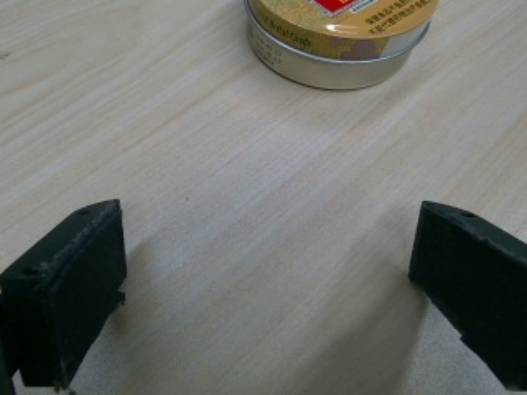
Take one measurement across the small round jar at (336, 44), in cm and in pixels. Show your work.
Physical span ≈ 6.0 cm
Opposite edges: (251, 44), (417, 44)
Span in the image = 417 - 251 = 166 px
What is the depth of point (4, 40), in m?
0.149
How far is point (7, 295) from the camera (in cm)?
5.8
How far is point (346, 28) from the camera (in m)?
0.117
